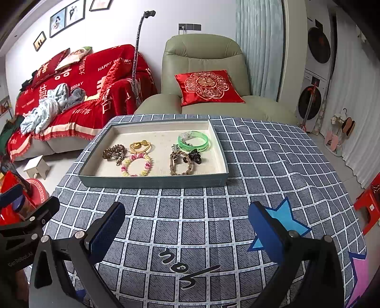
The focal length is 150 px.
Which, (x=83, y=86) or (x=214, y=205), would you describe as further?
(x=83, y=86)

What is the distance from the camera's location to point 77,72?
1052 mm

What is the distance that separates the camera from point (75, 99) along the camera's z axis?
1.044 m

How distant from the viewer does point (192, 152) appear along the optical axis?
11.89 inches

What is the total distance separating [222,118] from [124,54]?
1351 millimetres

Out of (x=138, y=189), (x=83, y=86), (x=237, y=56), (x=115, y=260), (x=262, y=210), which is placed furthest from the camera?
(x=83, y=86)

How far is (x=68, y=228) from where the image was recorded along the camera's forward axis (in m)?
0.179

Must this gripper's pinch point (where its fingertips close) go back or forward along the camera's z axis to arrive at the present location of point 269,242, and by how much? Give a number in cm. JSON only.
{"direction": "back", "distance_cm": 6.2}

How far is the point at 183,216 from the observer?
0.214m

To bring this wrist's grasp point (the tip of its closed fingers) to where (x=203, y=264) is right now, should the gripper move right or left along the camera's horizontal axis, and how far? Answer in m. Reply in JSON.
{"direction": "right", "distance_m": 0.022}

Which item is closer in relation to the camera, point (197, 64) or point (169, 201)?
point (169, 201)

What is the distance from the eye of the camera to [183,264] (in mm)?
158

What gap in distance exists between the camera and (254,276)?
0.135 metres

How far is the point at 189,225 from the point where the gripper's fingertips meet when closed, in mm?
94

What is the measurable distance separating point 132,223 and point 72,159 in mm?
1437

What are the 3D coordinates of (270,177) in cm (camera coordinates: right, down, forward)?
(17.7, 3.3, 26.9)

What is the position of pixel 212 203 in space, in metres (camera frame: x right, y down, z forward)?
(0.044, 0.069, 0.231)

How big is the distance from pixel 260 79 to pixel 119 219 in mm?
1374

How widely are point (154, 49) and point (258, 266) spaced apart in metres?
1.833

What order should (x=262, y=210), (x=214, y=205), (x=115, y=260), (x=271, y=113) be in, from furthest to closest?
1. (x=271, y=113)
2. (x=214, y=205)
3. (x=115, y=260)
4. (x=262, y=210)

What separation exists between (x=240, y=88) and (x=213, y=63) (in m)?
0.329

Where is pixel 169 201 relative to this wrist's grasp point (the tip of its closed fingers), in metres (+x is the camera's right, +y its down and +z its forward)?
(-0.029, 0.029, 0.107)

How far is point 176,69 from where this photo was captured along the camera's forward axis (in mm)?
1029

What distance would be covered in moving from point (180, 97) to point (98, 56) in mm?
1078

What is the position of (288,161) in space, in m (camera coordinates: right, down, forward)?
(0.259, 0.001, 0.302)

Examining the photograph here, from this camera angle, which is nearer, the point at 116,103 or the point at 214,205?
the point at 214,205

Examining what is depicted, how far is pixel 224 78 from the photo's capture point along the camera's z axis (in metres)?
0.932
